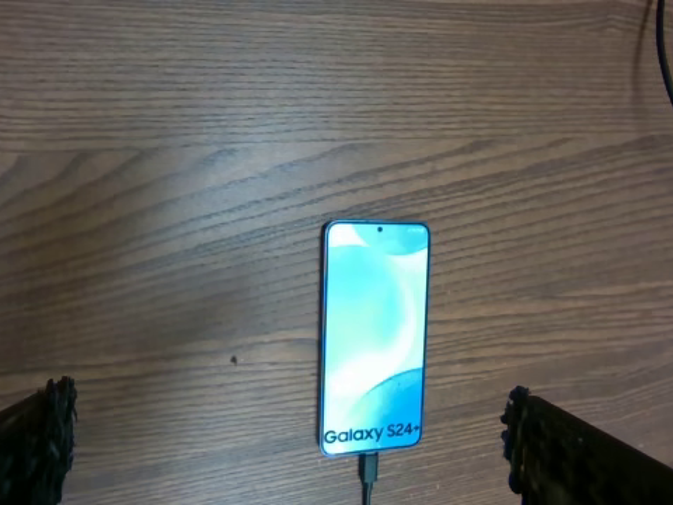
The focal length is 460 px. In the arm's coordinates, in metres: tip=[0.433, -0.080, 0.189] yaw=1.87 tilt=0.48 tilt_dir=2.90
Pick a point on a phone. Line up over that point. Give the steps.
Phone: at (375, 275)
Where the gripper would land: (210, 291)
Error right in the picture ~ 0.107 m
Error up in the picture ~ 0.009 m
Picture right, in the arm's axes = (cos(yaw), sin(yaw)) = (cos(1.87), sin(1.87)) = (-0.295, 0.956)
Picture up, in the arm's axes = (-sin(yaw), cos(yaw)) = (-0.956, -0.295)
Move = error right * picture right + error up * picture up = 0.107 * (-0.295, 0.956) + 0.009 * (-0.956, -0.295) = (-0.040, 0.100) m
Goal = tip + move = (0.433, -0.080) + (-0.040, 0.100) = (0.393, 0.020) m
Distance to move = sqrt((-0.040)**2 + 0.100**2) = 0.108 m
Lined up before moving (within 0.02 m)? 0.108 >= 0.02, so no
